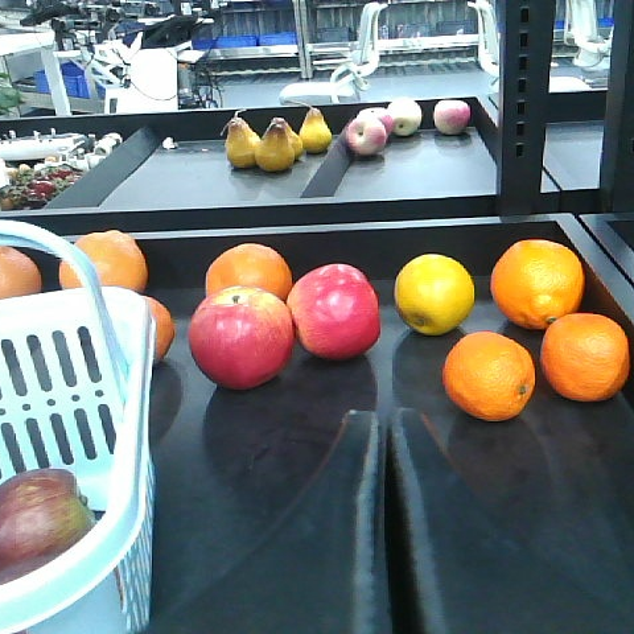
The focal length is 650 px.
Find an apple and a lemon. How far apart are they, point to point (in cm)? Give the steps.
Apple: at (242, 324), depth ≈ 58.0 cm
Lemon: at (432, 289), depth ≈ 65.0 cm
Offset across the image ≈ 17.6 cm
Depth offset = 65.0 - 58.0 = 7.0 cm
Straight-line distance = sqrt(offset across the image^2 + depth offset^2) = sqrt(17.6^2 + 7.0^2) = 18.9 cm
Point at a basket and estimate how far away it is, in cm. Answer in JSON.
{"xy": [54, 377], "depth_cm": 48.2}
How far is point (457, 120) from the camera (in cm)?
135.8
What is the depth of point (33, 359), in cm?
47.7
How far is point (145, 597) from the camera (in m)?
0.393
